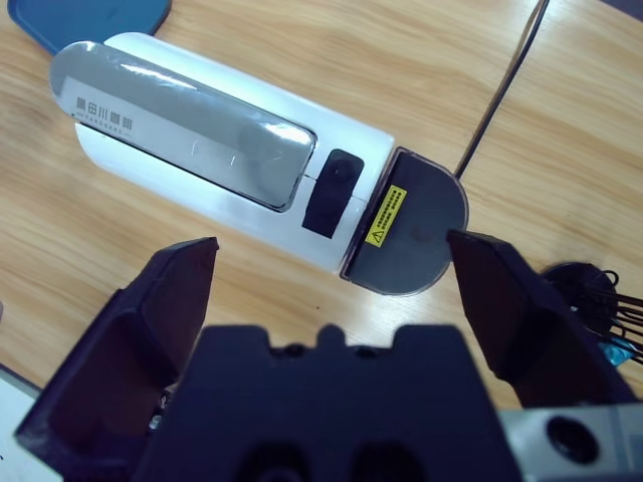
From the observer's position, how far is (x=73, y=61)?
6.63 inches

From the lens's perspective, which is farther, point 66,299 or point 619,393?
point 66,299

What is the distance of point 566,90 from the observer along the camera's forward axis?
13.92 inches

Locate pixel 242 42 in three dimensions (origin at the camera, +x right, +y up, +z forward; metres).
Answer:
(-0.113, 0.275, 0.383)

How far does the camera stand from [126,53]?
175mm

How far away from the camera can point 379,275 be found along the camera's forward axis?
22.2cm

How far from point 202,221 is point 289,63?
0.235 metres

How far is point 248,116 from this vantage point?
0.558 feet

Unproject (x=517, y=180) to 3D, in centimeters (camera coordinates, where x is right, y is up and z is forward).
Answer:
(23.1, 9.2, 36.7)

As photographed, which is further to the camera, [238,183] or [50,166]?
[50,166]

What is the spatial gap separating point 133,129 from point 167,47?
0.205ft

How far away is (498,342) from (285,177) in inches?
5.19

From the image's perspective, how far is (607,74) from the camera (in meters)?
0.347

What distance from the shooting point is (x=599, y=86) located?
0.349 m

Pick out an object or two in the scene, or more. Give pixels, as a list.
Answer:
- black wire stand (593, 302)

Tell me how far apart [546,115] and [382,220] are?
0.985 ft

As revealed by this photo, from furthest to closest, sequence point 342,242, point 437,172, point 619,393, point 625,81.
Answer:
1. point 625,81
2. point 437,172
3. point 342,242
4. point 619,393

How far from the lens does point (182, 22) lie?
1.273 ft
